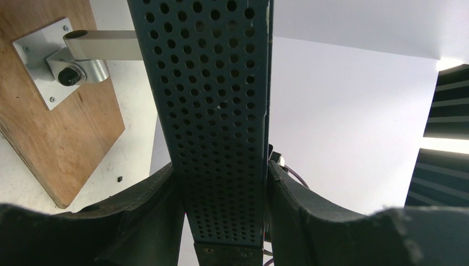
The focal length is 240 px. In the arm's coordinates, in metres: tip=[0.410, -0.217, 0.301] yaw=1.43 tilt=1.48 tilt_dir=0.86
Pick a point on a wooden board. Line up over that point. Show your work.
Wooden board: pixel (62, 138)
Where the gripper would land: left of the image
Gap right in the image ≈ 0.007 m
Gap up in the image ≈ -0.226 m
Image right, in the arm's axes = (cos(yaw), sin(yaw)) = (cos(1.43), sin(1.43)) = (0.140, 0.990)
Image up, in the arm's axes = (-sin(yaw), cos(yaw)) = (-0.990, 0.140)
Move = gap right × image right + gap up × image up = 0.007 × (0.140, 0.990) + (-0.226) × (-0.990, 0.140) = (0.225, -0.025) m
New position = tip + move = (0.410, -0.217) + (0.225, -0.025) = (0.635, -0.242) m
Distance to move = √(0.225² + (-0.025)²) = 0.226 m
Already lined up (within 0.02 m)? 0.226 ≥ 0.02, so no
